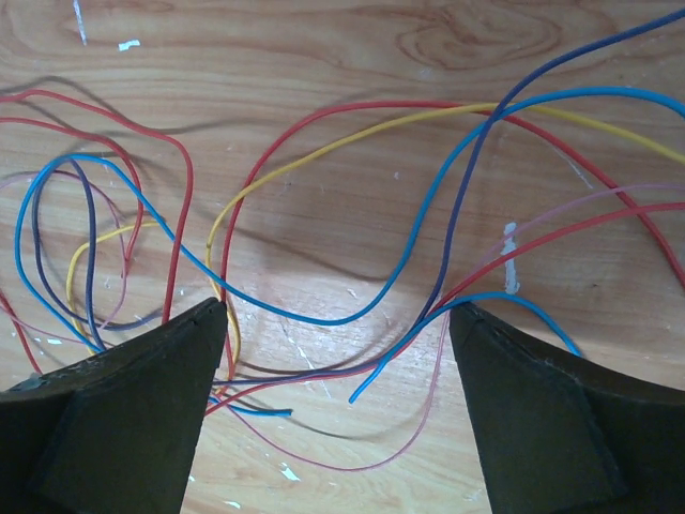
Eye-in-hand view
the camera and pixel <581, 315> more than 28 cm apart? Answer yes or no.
no

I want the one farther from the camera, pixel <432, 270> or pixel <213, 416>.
pixel <213, 416>

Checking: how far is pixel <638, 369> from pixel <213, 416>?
17.7 cm

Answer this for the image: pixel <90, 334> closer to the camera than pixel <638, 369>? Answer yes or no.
no

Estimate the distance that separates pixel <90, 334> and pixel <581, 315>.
21.5 cm

